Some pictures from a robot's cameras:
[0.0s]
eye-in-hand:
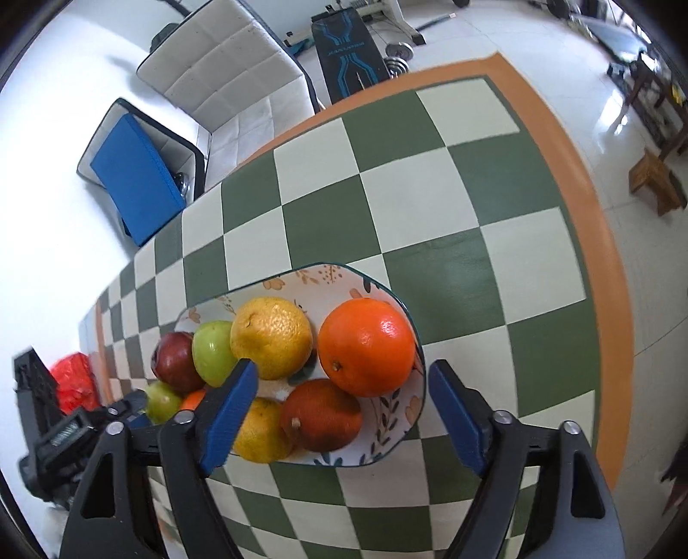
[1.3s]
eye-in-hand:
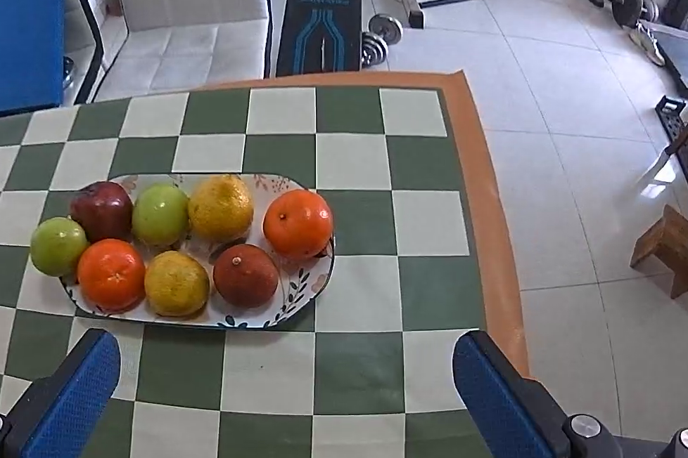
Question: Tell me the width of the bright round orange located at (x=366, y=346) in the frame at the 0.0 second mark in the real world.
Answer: 6 cm

